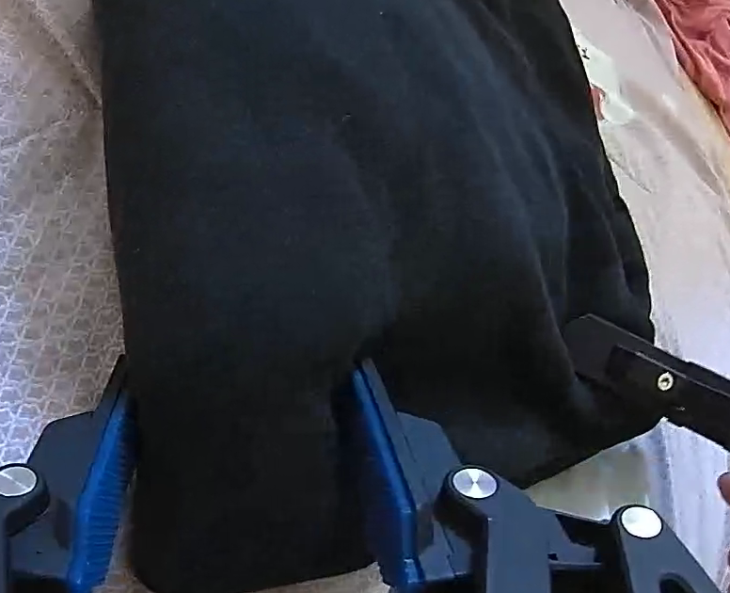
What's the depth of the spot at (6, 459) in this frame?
around 9.5 centimeters
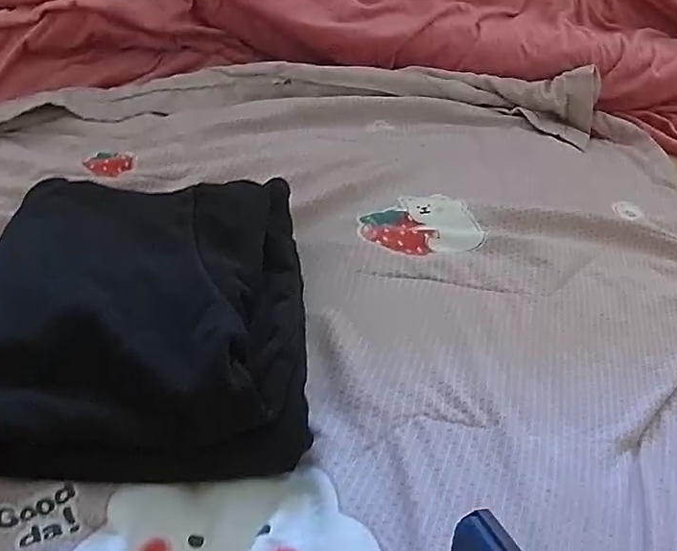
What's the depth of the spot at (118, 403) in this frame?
around 25.7 centimeters
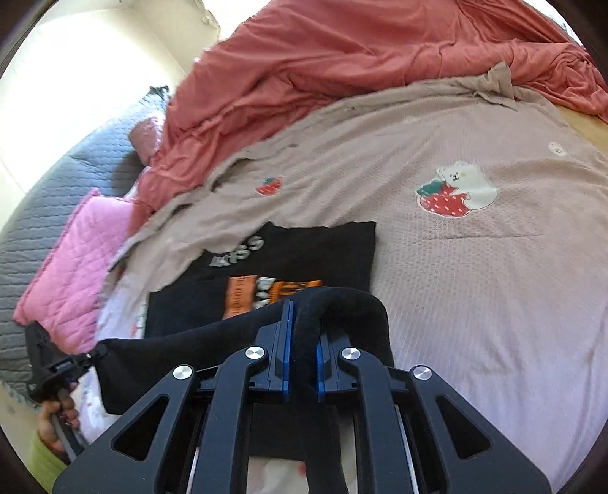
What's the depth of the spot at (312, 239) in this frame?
around 27.4 centimeters
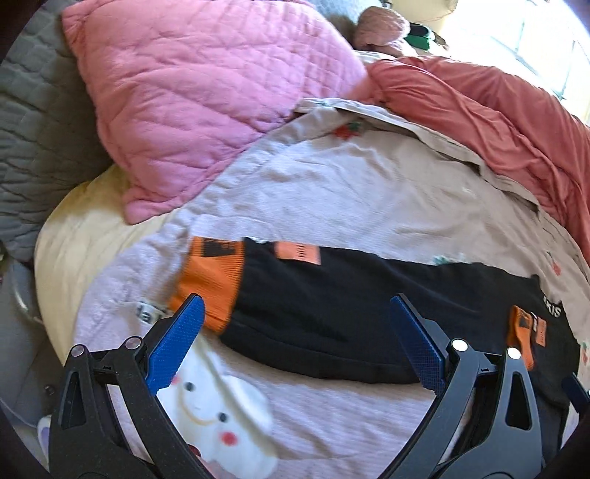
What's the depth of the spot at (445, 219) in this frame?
around 27.9 centimeters
